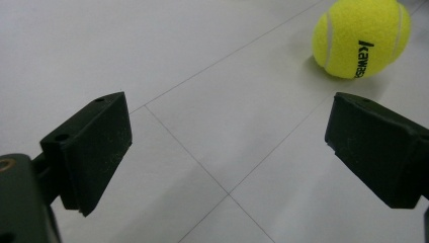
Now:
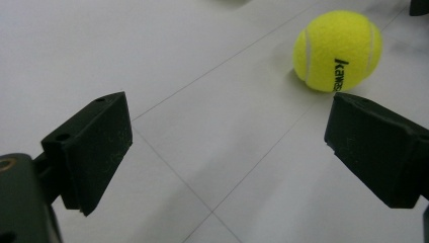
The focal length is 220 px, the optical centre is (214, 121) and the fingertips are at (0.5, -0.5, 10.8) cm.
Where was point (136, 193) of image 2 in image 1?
[151, 173]
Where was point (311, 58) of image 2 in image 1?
[332, 41]
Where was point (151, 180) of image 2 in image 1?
[166, 161]
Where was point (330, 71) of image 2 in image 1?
[353, 54]
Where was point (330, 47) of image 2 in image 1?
[354, 28]
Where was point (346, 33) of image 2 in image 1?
[372, 13]
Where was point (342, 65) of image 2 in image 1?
[366, 47]
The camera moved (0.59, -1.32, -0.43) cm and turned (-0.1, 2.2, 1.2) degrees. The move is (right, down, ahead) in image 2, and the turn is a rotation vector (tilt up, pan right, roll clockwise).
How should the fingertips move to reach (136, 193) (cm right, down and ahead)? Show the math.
Match in image 1: (151, 173)
Lens distortion: small
With the camera's turn undone = (151, 173) rotated by (0.1, -2.2, -1.2) degrees = (143, 175)
Disparity in y = 175 - 193 = -18 px
Pixels from centre = 175 - 121 = 54 px
Depth = (focal length * move down - pixels from centre * move ahead) / disparity = (220 * (-1.32) - 54 * (-0.43)) / (-18) = (-290.4 - (-23.22)) / (-18) = -267.18 / (-18) = 14.8 cm
Right of the camera = (x - centre x) * depth / focal length = (136 - 214) * 14.8 / 220 = -5.2 cm
Down from the camera = (y - centre y) * depth / focal length = (193 - 121) * 14.8 / 220 = 4.8 cm
From the fingertips = (right, down, depth) - fingertips = (-5.2, 4.8, 14.8) - (0.5, -0.5, 10.8) = (-5.7, 5.3, 4.0) cm
Between the fingers? no
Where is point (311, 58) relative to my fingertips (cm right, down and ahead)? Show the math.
Match in image 1: (332, 41)
Lens distortion: small
With the camera's turn undone = (332, 41) rotated by (0.1, -2.2, -1.2) degrees = (320, 40)
Disparity in y = 40 - 58 = -18 px
Pixels from centre = 40 - 121 = -81 px
Depth = (focal length * move down - pixels from centre * move ahead) / disparity = (220 * (-1.32) - (-81) * (-0.43)) / (-18) = (-290.4 - 34.83) / (-18) = -325.23 / (-18) = 18.1 cm
Right of the camera = (x - centre x) * depth / focal length = (311 - 214) * 18.1 / 220 = 8.0 cm
Down from the camera = (y - centre y) * depth / focal length = (58 - 121) * 18.1 / 220 = -5.2 cm
From the fingertips = (right, down, depth) - fingertips = (8.0, -5.2, 18.1) - (0.5, -0.5, 10.8) = (7.5, -4.7, 7.3) cm
Between the fingers? no
